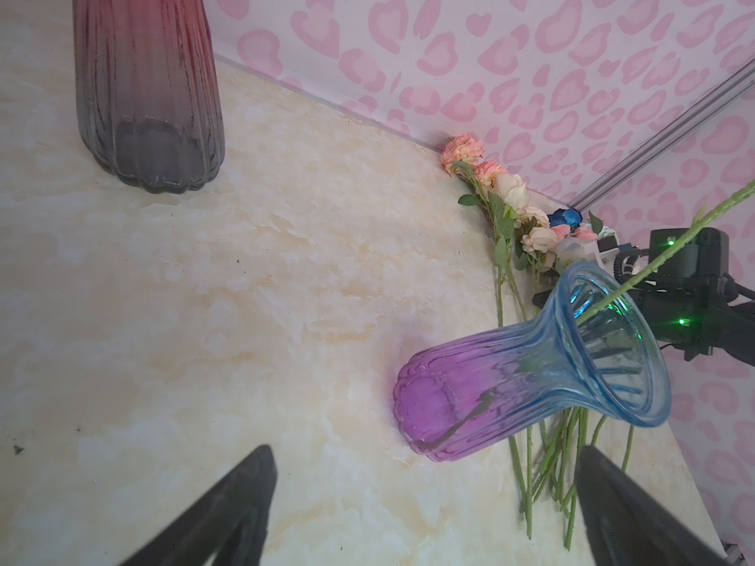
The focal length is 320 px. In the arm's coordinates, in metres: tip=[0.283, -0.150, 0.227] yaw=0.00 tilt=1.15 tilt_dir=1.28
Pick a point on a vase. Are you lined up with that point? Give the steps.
Vase: pixel (486, 384)
Where the gripper would land if lowered vertically: (267, 496)
Gap right in the image ≈ 0.117 m
Gap up in the image ≈ 0.066 m
Image right, in the arm's axes = (cos(yaw), sin(yaw)) = (cos(0.00), sin(0.00)) = (1.000, 0.000)
Image up, in the arm's axes = (-sin(yaw), cos(yaw)) = (0.000, 1.000)
Move = gap right · image right + gap up · image up = 0.117 · (1.000, 0.000) + 0.066 · (0.000, 1.000) = (0.117, 0.066) m
Target = tip + move = (0.283, -0.150) + (0.117, 0.066) = (0.400, -0.084) m
Length of the move = √(0.117² + 0.066²) = 0.134 m
Lined up (within 0.02 m)? 0.134 ≥ 0.02, so no
